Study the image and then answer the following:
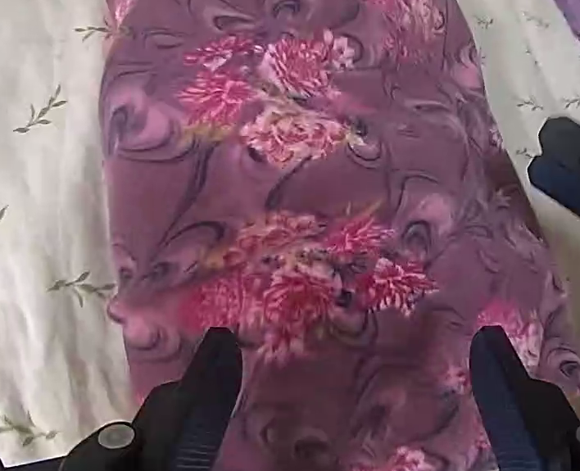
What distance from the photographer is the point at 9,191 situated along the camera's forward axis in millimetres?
193

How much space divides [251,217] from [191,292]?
0.030 meters

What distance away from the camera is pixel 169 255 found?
152 millimetres

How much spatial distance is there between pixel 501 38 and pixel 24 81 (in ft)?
1.088

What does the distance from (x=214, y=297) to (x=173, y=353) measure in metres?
0.021

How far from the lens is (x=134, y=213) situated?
15.5cm

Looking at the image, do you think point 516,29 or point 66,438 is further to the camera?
point 516,29

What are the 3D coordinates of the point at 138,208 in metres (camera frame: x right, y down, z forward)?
(-0.048, -0.008, 0.155)

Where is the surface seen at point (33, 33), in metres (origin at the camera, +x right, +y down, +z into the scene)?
(-0.133, -0.098, 0.218)

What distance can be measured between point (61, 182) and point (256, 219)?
0.324 feet

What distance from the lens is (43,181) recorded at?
19.8 centimetres

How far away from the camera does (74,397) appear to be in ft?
0.572

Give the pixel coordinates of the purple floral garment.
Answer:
(299, 179)

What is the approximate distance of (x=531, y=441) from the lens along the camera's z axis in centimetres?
7.6

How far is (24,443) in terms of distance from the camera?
159 mm

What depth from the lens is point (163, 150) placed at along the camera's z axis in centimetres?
15.7

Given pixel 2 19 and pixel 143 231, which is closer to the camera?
pixel 143 231
